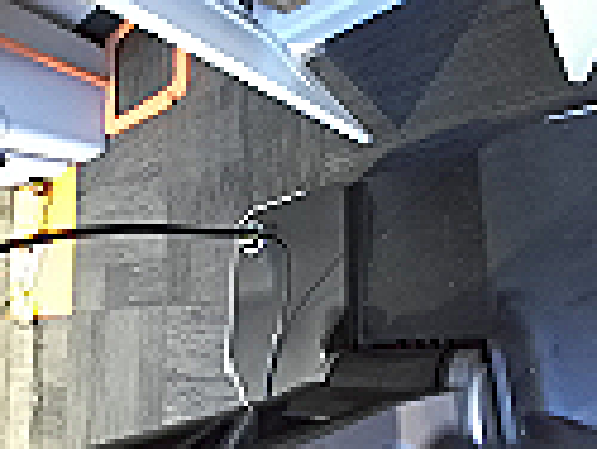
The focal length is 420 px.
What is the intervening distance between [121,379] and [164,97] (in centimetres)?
92.5

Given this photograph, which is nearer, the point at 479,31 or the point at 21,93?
the point at 479,31

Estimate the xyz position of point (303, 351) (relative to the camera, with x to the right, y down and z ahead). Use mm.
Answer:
(8, 181, 594)

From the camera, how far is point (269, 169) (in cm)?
107.8

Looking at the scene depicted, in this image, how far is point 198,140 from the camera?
4.168 ft

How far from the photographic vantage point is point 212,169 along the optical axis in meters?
1.214

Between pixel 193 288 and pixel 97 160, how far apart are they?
77.0 cm

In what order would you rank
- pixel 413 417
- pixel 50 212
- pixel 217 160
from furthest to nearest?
1. pixel 50 212
2. pixel 217 160
3. pixel 413 417

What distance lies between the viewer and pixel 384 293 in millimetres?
565

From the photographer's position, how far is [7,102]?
4.505 feet

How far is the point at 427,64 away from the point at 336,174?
0.298 m

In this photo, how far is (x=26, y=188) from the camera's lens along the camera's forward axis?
6.203 ft

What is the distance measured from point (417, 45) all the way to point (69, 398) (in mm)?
1641

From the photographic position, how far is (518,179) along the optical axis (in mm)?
462

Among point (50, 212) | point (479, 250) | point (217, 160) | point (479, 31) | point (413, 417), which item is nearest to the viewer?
point (413, 417)

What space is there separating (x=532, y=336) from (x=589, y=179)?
173 millimetres

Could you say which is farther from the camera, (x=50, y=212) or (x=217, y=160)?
(x=50, y=212)

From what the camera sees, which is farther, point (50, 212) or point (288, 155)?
point (50, 212)

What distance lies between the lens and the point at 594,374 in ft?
1.222

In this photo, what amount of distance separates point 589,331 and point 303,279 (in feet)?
1.199

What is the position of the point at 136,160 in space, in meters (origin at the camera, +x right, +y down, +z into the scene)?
(-0.558, -0.223, 1.470)

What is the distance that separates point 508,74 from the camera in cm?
74.4

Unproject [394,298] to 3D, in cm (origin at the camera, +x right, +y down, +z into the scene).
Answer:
(12.9, 9.9, 55.2)
